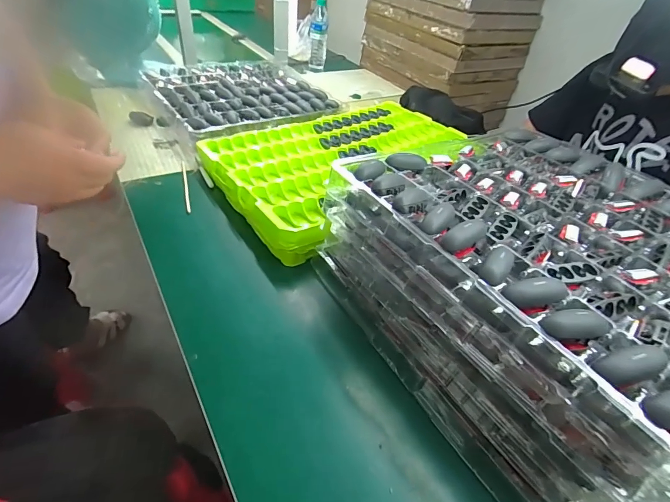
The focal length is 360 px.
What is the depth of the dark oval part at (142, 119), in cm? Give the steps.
Edges: (128, 115), (153, 120)
True size ~ 6.4 cm
Size in pixels = sqrt((153 - 128)**2 + (120 - 115)**2) = 25 px
Distance from the camera = focal length * true size / size in pixels = 360 * 6.4 / 25 = 92.2 cm
